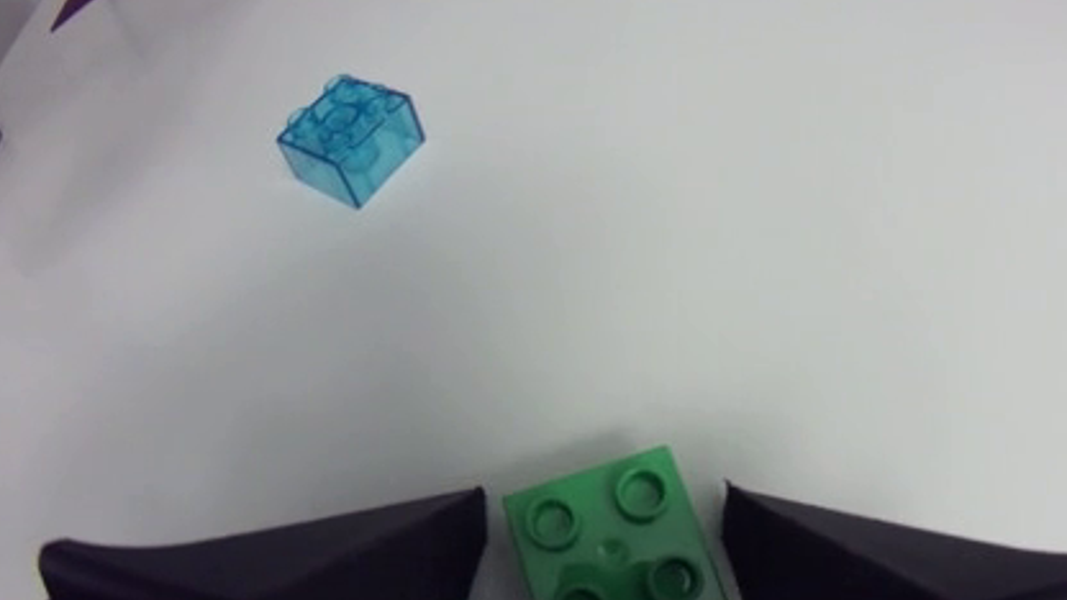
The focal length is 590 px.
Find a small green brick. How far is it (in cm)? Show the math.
Pixel: (604, 524)
Opposite edges: (526, 581), (700, 526)
Size in pixels = √((700 - 526)² + (581 - 526)²) = 182 px
Real size ≈ 3.7 cm
Distance from the camera = focal length × real size / size in pixels = 590 × 3.7 / 182 = 12.0 cm
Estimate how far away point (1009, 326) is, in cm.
13.4
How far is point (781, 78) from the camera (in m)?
0.176
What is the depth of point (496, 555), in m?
0.115
